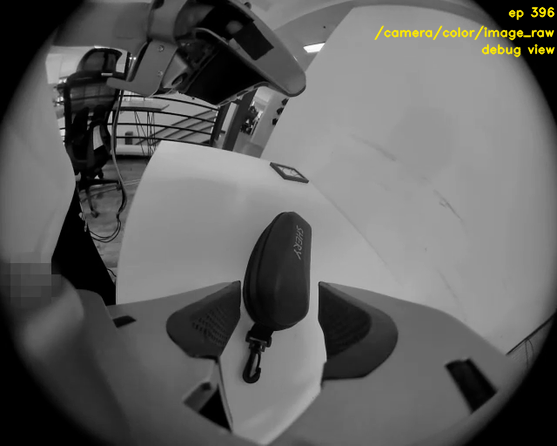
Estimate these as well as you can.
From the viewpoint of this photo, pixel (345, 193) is 47.9 centimeters away.
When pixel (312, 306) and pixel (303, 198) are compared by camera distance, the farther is pixel (303, 198).
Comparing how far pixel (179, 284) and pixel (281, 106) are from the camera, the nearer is pixel (179, 284).
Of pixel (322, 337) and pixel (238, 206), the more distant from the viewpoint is pixel (238, 206).
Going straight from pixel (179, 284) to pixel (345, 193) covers 54.8 centimeters.
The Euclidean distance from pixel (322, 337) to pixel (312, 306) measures 4.5 centimeters.
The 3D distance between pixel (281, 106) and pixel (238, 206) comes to 462.9 centimeters.
